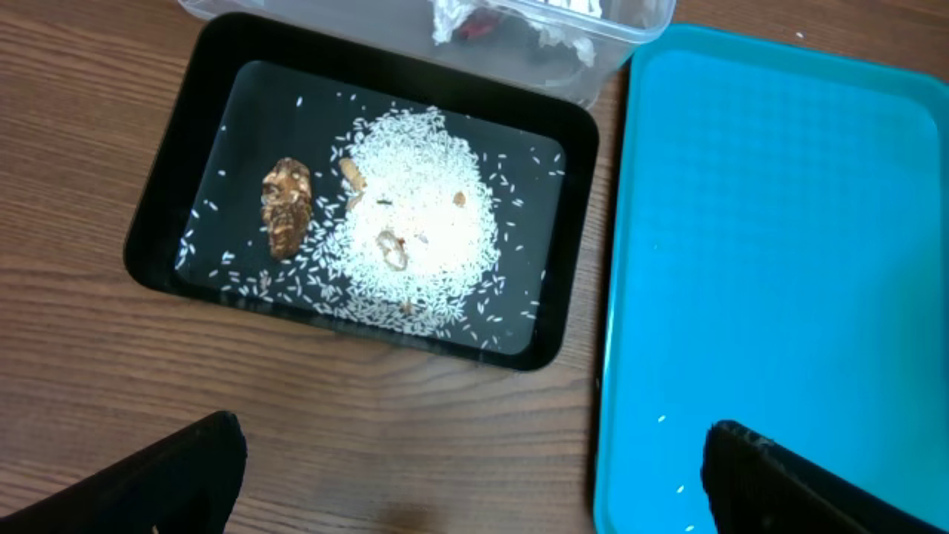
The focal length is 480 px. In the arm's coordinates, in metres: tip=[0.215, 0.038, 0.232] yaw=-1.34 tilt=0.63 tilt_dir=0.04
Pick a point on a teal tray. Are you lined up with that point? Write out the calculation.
Teal tray: at (776, 324)
Where the gripper would land, going straight down: (426, 374)
Gap right in the picture ~ 0.267 m
Gap up in the picture ~ 0.037 m
Picture right, in the arm's axes = (cos(yaw), sin(yaw)) = (cos(-1.34), sin(-1.34)) = (0.229, -0.973)
Picture up, in the arm's axes = (-sin(yaw), cos(yaw)) = (0.973, 0.229)
Move = gap right * picture right + gap up * picture up = 0.267 * (0.229, -0.973) + 0.037 * (0.973, 0.229) = (0.097, -0.251) m
Goal = tip + move = (0.215, 0.038) + (0.097, -0.251) = (0.312, -0.213) m
Length of the move = sqrt(0.097**2 + (-0.251)**2) = 0.269 m
Lined up (within 0.02 m)? 0.269 >= 0.02, so no
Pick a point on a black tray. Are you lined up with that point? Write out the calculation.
Black tray: at (264, 64)
Where the gripper would land, going straight down: (426, 374)
Gap right in the picture ~ -0.122 m
Gap up in the picture ~ 0.217 m
Picture right, in the arm's axes = (cos(yaw), sin(yaw)) = (cos(-1.34), sin(-1.34)) = (0.229, -0.973)
Picture up, in the arm's axes = (-sin(yaw), cos(yaw)) = (0.973, 0.229)
Move = gap right * picture right + gap up * picture up = -0.122 * (0.229, -0.973) + 0.217 * (0.973, 0.229) = (0.183, 0.168) m
Goal = tip + move = (0.215, 0.038) + (0.183, 0.168) = (0.398, 0.206) m
Length of the move = sqrt(0.183**2 + 0.168**2) = 0.248 m
Lined up (within 0.02 m)? 0.248 >= 0.02, so no
